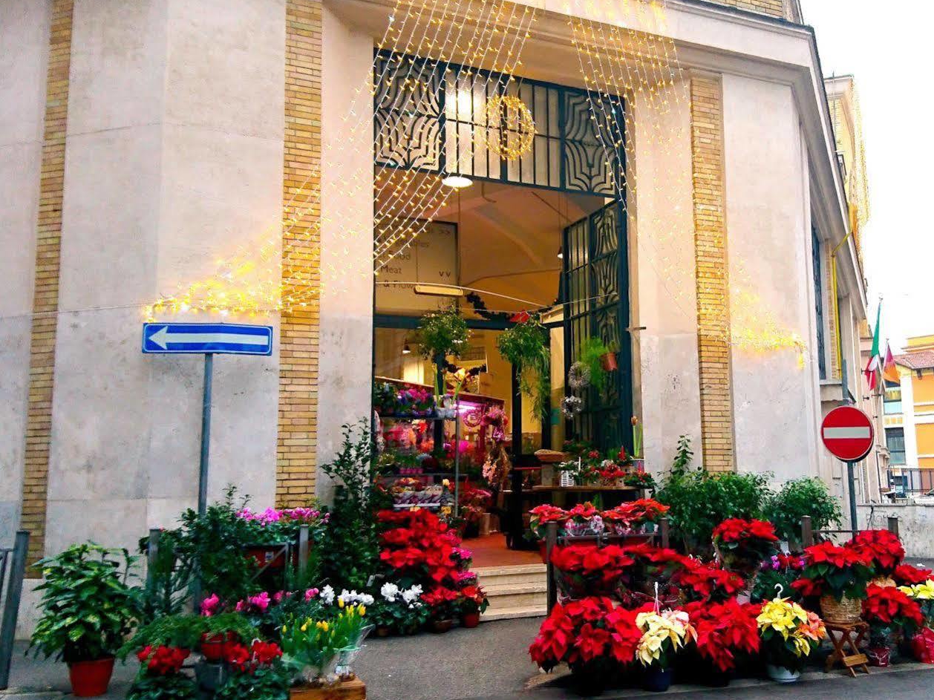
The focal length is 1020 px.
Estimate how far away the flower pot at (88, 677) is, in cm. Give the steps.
Endpoints: (68, 670), (113, 670)
True size ≈ 31.0 cm
Size in pixels = 113 − 68 = 45 px
Depth = focal length × true size / size in pixels = 1020 × 31.0 / 45 = 702.7 cm
